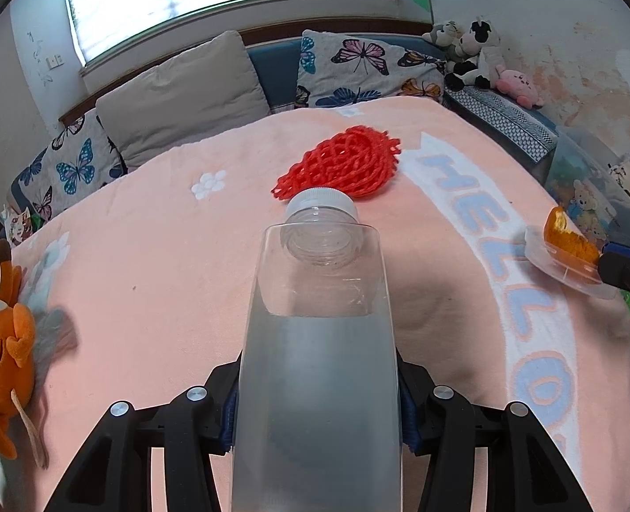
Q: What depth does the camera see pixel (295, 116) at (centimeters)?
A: 33.2
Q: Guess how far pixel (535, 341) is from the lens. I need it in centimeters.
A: 12.9
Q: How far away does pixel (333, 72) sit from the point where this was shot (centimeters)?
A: 80.5
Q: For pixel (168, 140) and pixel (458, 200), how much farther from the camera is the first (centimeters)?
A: 57.7
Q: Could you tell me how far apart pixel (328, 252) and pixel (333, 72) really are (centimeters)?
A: 95.7
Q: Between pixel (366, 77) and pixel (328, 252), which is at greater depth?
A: pixel (366, 77)
